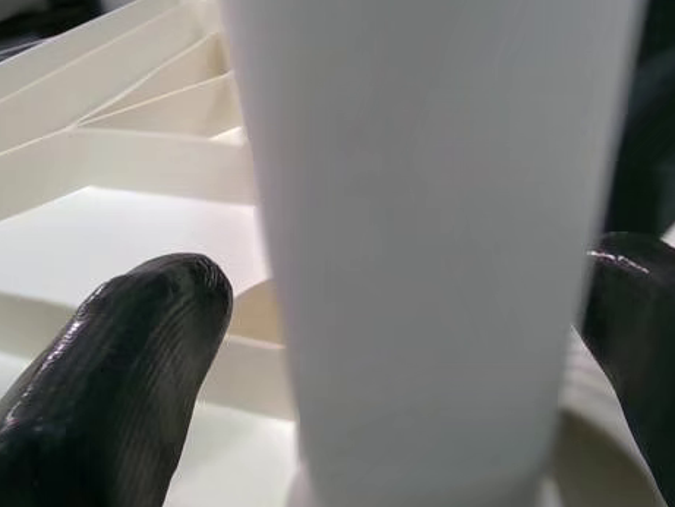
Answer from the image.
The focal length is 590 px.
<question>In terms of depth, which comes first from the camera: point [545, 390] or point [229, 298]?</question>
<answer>Point [545, 390], by the look of it.</answer>
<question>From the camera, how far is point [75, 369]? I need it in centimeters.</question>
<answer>Around 6.3 centimetres.</answer>
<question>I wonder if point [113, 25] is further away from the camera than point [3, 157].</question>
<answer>Yes</answer>
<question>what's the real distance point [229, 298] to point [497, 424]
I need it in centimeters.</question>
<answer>approx 4.9 centimetres</answer>
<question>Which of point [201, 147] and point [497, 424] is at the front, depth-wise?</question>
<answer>Closer: point [497, 424]</answer>
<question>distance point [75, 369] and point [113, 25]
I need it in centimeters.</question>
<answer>Estimated: 46.9 centimetres.</answer>
